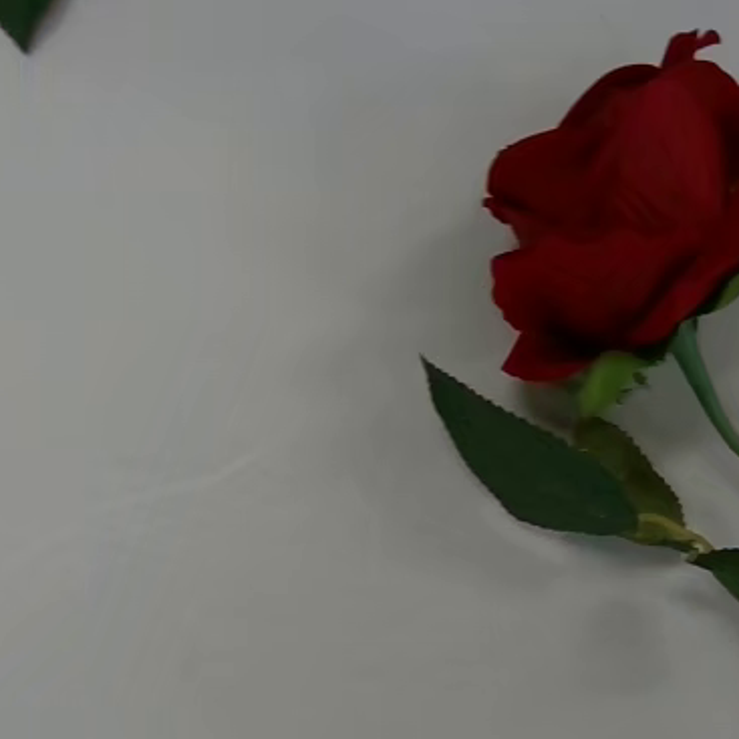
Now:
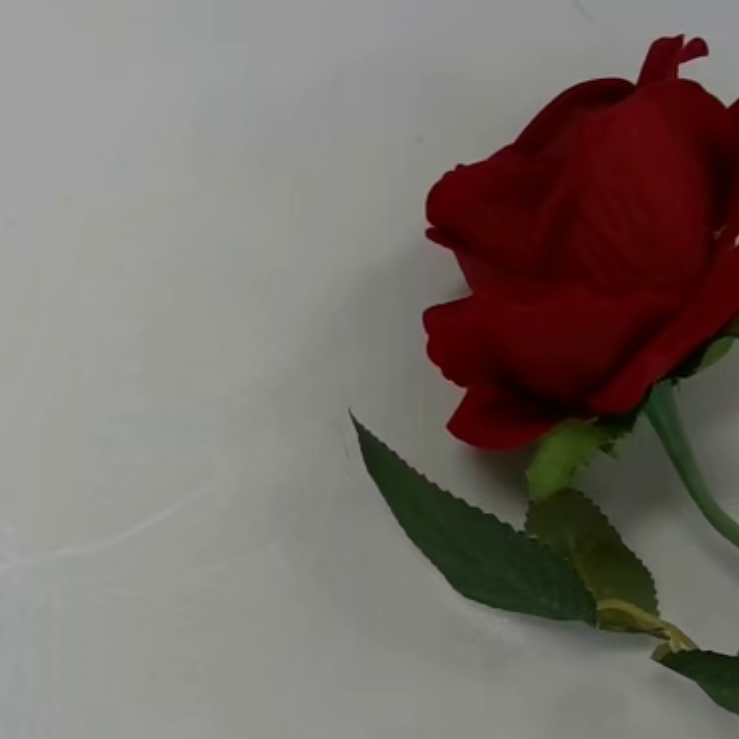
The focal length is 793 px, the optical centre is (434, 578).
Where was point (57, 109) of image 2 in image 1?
[157, 109]
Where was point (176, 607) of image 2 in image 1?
[267, 534]
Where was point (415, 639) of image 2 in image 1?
[476, 558]
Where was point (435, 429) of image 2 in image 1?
[493, 370]
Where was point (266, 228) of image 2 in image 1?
[338, 206]
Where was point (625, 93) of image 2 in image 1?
[653, 75]
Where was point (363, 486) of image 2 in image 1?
[427, 426]
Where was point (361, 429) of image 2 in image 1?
[431, 368]
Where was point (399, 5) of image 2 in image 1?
[446, 13]
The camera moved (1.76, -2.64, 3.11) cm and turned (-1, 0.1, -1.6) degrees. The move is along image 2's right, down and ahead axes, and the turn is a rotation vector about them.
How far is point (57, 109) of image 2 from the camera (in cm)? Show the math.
Match in image 1: (157, 109)
Lens distortion: too large to triangulate
Estimated depth ≈ 20.3 cm
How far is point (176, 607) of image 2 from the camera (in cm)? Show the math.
Match in image 1: (267, 534)
Lens distortion: small
Corrected for the turn = (267, 534) rotated by (1, -0.1, 1.6) degrees = (267, 515)
Parallax in y = 515 − 607 = -92 px
Pixels from centre = 515 − 578 = -63 px
Depth = (focal length × move down − pixels from centre × move ahead) ÷ parallax = (793 × (-2.64) − (-63) × 3.11) ÷ (-92) = (-2093.52 − (-195.93)) ÷ (-92) = -1897.59 ÷ (-92) = 20.6 cm
